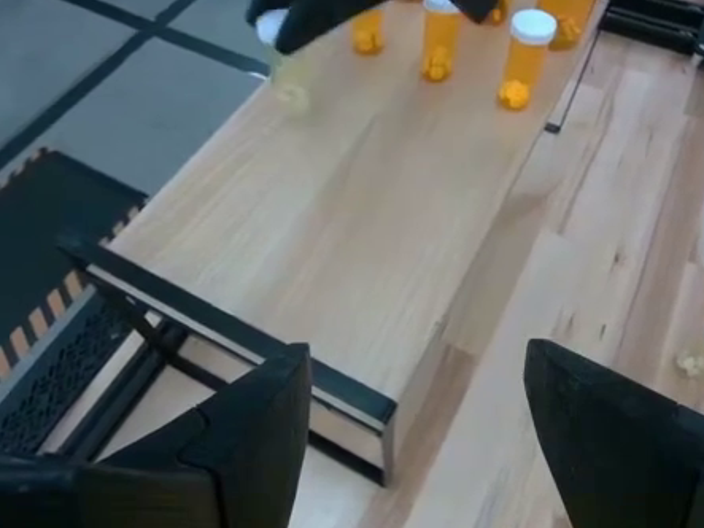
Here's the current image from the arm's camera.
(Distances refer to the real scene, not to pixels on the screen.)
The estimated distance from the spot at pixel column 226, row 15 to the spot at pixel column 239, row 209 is 2069 millimetres.
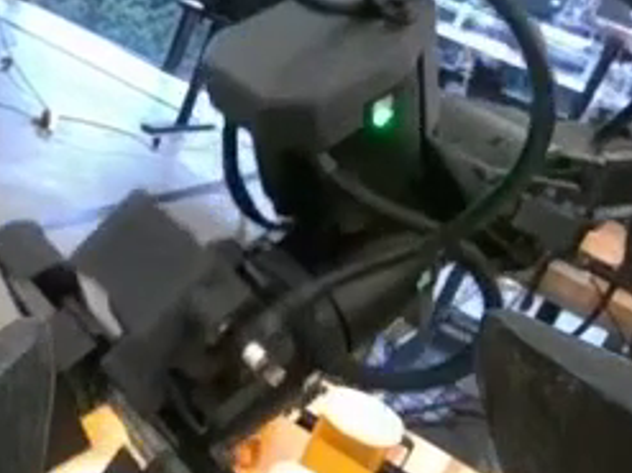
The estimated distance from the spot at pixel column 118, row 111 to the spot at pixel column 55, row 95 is 400 millimetres.
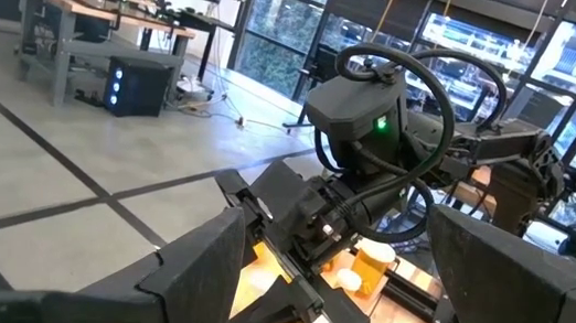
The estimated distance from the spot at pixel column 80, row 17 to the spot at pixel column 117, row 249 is 2282 millimetres.
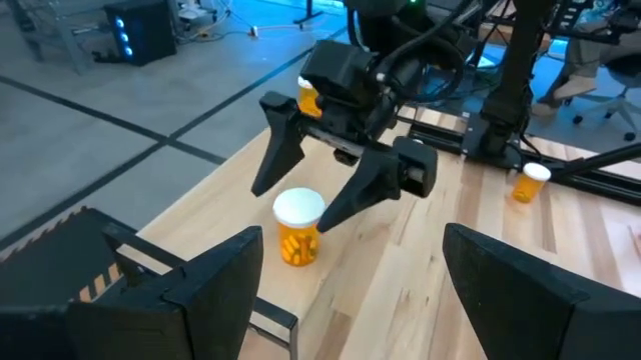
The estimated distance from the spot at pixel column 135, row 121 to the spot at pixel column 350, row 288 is 2434 millimetres.
